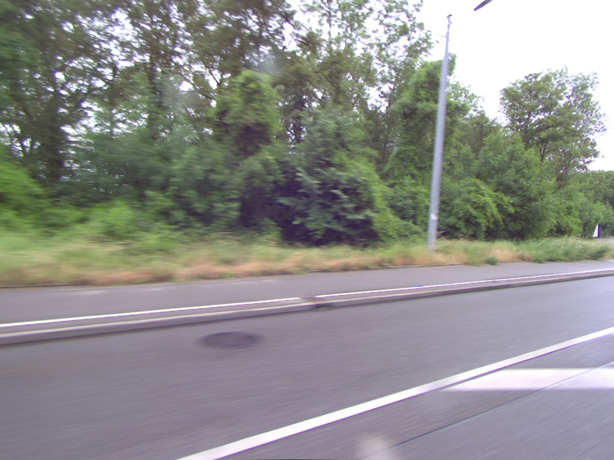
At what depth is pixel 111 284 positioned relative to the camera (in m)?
7.53

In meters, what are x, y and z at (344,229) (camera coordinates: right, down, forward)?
(1.40, -0.01, 14.20)

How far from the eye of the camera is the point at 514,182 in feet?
79.2

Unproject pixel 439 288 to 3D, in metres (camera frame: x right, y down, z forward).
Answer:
(3.26, 1.38, 9.41)

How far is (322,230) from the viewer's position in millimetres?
14287

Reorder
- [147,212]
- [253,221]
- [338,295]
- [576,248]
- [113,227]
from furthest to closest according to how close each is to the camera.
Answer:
[576,248] → [253,221] → [147,212] → [113,227] → [338,295]

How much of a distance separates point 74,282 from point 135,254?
2820 mm

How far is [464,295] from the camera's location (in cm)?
903

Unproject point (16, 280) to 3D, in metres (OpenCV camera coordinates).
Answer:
(-5.56, 0.92, 7.05)

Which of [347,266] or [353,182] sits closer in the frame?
[347,266]

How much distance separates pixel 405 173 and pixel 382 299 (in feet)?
50.0

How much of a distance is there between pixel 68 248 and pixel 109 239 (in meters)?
2.01

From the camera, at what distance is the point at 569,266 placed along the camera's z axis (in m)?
15.4

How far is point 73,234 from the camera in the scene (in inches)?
389

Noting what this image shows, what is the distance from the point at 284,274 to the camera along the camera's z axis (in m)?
9.92

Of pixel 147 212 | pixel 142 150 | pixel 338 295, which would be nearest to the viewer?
pixel 338 295

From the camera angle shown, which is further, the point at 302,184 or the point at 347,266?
the point at 302,184

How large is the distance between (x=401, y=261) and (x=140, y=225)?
8.69m

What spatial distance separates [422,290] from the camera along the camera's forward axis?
29.4ft

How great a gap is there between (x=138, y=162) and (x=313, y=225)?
6597 millimetres

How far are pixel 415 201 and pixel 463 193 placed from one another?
3.86 meters

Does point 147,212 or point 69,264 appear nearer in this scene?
point 69,264

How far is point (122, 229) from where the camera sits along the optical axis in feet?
35.7
